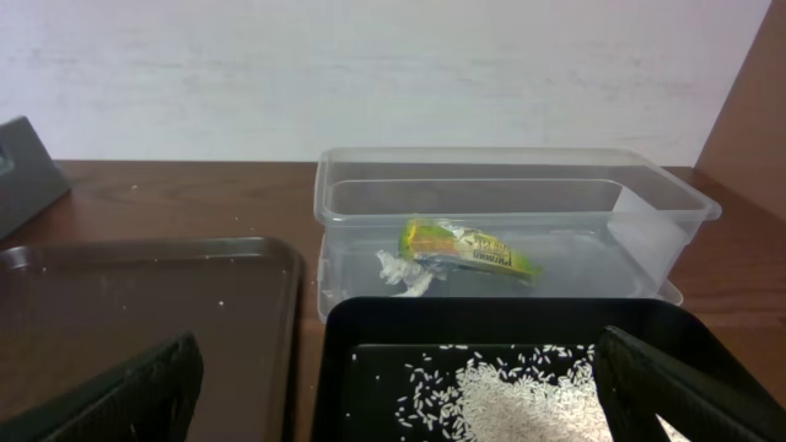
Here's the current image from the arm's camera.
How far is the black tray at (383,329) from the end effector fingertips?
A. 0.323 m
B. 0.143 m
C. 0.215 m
C
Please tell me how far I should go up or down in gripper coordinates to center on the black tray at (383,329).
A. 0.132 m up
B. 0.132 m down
B
